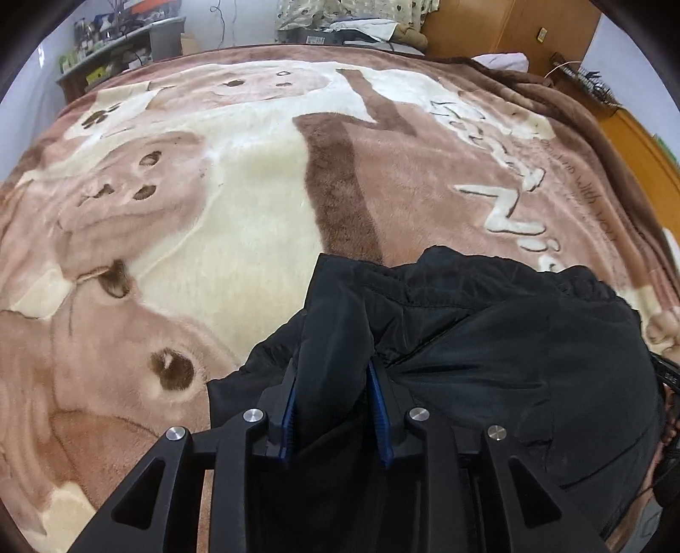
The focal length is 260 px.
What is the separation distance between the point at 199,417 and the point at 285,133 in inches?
12.52

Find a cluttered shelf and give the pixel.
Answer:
(114, 46)

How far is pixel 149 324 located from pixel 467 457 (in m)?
0.22

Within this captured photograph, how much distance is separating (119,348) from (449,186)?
38.2 cm

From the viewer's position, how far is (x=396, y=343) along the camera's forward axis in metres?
0.14

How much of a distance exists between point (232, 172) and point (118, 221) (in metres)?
0.13

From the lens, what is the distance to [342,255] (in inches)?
8.66

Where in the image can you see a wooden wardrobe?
(510, 30)

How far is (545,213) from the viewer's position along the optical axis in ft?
1.00

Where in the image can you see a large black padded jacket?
[510, 362]

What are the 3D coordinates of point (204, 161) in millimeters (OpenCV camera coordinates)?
(-155, -159, 244)

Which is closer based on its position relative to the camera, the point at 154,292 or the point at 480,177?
the point at 154,292

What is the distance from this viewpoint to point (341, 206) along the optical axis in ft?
0.79

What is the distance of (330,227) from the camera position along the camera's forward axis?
0.23 m

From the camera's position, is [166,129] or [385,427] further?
[166,129]

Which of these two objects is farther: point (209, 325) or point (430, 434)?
point (209, 325)

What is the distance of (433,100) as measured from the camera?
1.421 feet

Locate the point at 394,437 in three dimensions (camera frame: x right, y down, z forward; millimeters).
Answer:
(17, 43, 72)

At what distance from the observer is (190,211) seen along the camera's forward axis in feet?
0.70

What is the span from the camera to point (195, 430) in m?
0.15
